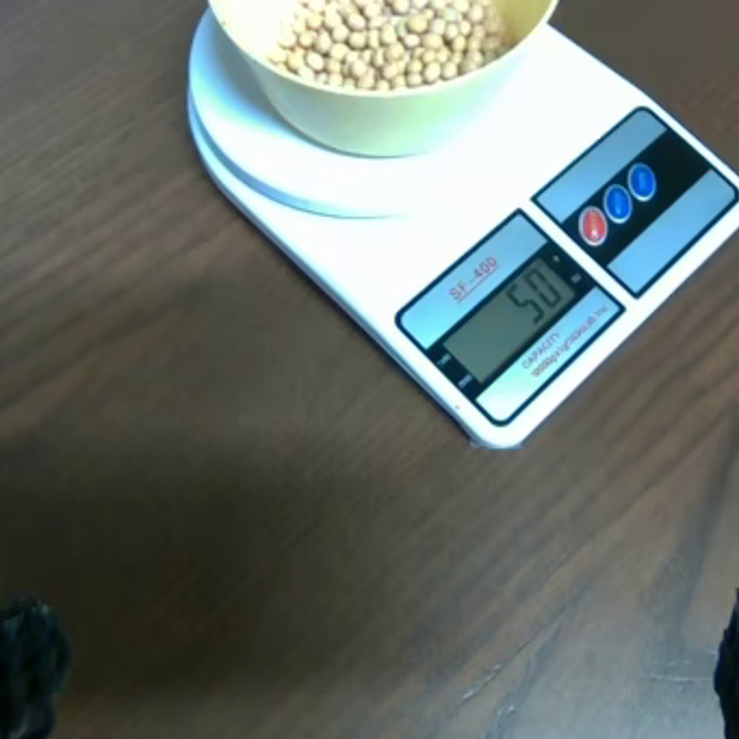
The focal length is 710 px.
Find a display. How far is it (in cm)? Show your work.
Position in the image: (514, 315)
Opposite edges: (490, 298), (528, 339)
Size in pixels = sqrt((528 - 490)^2 + (339 - 298)^2) = 56 px
Physical size ≈ 2.0 cm
Distance = focal length * physical size / size in pixels = 710 * 2.0 / 56 = 25.4 cm
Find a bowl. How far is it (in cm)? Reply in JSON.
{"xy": [395, 122], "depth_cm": 22.3}
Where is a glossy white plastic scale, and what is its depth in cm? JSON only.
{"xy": [376, 219], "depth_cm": 26.0}
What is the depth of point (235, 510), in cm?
24.4
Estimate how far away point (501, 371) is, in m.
0.245
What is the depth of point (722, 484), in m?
0.247
